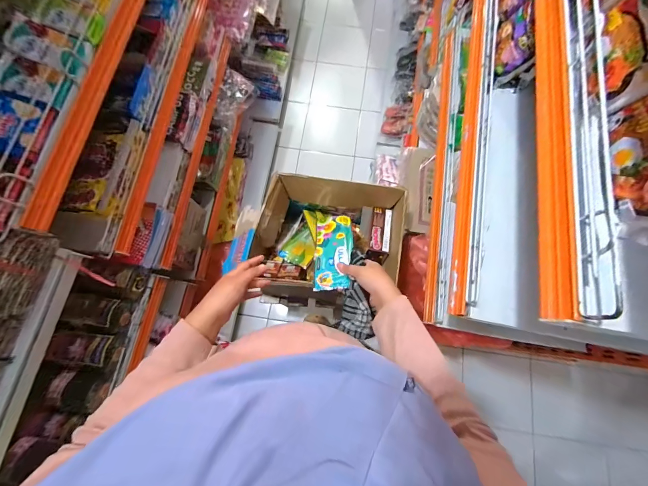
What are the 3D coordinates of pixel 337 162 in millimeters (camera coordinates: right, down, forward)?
(70, -432, 1581)

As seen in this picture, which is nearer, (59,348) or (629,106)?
(629,106)

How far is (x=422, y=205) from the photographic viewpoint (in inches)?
35.13

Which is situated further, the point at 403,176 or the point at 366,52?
the point at 366,52

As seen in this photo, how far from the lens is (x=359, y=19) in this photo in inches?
71.83

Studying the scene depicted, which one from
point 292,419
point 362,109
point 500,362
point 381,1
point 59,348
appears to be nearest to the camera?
point 292,419

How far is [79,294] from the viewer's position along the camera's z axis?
721mm

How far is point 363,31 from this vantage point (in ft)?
5.846

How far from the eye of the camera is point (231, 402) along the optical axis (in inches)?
8.86

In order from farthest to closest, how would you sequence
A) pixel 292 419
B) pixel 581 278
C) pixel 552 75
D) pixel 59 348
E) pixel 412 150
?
pixel 412 150 → pixel 59 348 → pixel 552 75 → pixel 581 278 → pixel 292 419

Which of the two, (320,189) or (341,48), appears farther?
(341,48)

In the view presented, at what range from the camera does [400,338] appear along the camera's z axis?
444mm

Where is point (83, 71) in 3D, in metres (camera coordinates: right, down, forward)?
(-0.432, -0.307, 0.527)

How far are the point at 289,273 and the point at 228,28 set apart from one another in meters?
0.953

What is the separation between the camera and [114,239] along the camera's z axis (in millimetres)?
651

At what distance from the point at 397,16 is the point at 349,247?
1.698 meters

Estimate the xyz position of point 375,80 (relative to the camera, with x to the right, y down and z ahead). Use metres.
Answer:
(0.292, -0.920, 1.666)

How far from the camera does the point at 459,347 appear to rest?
4.339ft

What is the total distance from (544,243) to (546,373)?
1333mm

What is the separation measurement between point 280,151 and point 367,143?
456 millimetres

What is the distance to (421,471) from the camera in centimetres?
18.4

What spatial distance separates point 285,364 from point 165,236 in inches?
28.86

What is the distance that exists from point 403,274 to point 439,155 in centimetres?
34.4
